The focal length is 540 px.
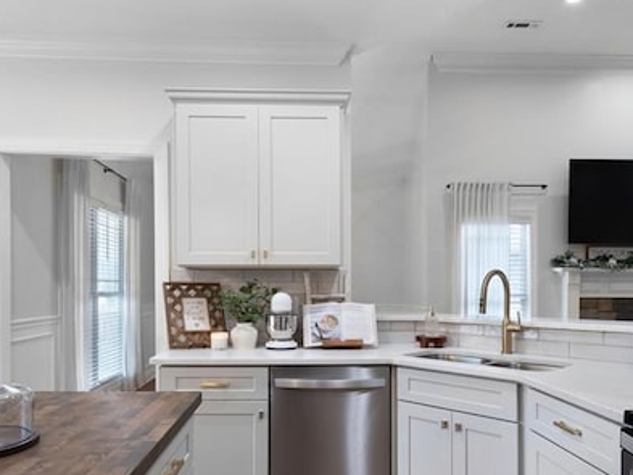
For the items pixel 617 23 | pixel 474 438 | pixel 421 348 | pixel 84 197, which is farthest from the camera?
pixel 84 197

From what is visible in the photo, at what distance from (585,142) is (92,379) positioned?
4.88 meters

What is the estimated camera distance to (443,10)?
127 inches

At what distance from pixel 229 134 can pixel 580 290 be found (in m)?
3.41

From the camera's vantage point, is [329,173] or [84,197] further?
[84,197]

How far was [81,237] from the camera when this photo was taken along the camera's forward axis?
4.60 m

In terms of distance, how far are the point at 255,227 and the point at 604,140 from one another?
3487 mm

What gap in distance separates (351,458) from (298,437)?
0.29 m

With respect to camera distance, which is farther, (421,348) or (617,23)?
(617,23)

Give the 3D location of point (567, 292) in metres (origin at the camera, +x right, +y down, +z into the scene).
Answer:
(2.21, 0.49, 4.75)

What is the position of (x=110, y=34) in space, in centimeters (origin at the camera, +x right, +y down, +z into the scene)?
(-127, -124, 337)

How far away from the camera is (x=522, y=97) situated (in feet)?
16.0

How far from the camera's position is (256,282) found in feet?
11.1

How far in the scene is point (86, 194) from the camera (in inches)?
185

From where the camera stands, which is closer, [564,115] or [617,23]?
[617,23]

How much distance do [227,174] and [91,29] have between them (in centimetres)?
123

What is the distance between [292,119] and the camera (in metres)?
3.19

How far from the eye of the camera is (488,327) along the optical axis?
293cm

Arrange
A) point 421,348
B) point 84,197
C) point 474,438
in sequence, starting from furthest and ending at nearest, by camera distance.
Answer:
1. point 84,197
2. point 421,348
3. point 474,438

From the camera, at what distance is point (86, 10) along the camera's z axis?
122 inches

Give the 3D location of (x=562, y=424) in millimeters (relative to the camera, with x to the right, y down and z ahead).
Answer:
(862, 655, 1874)

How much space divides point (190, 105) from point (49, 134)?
3.24 feet

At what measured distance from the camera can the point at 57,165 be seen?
4.35 meters
